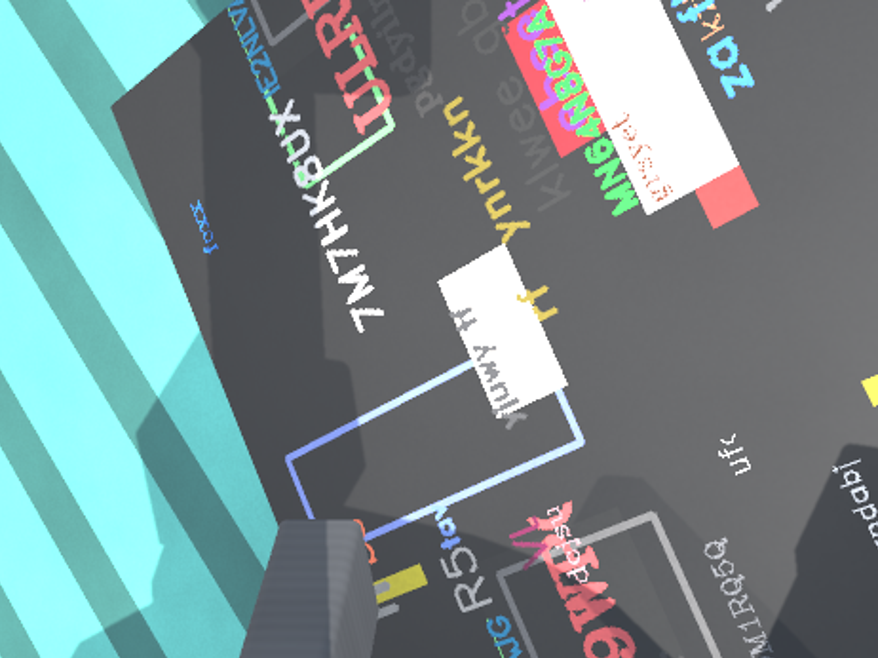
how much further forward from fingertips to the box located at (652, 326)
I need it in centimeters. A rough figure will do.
4
